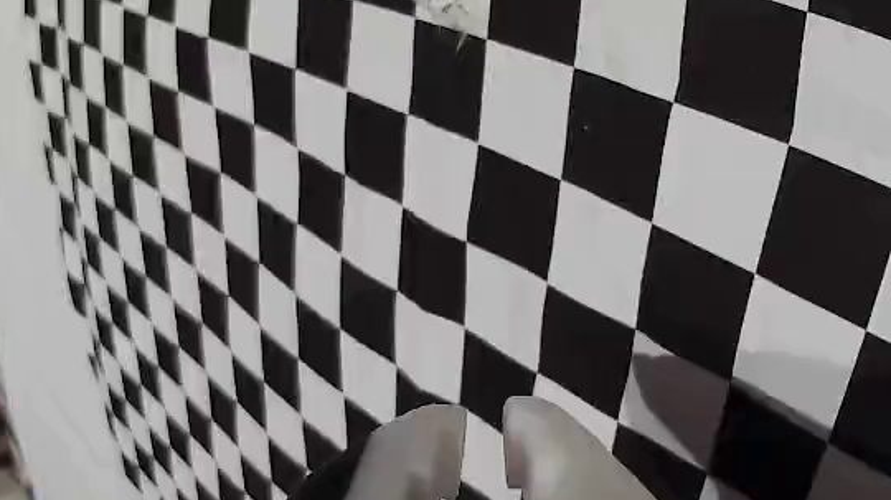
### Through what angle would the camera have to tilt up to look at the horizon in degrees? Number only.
39

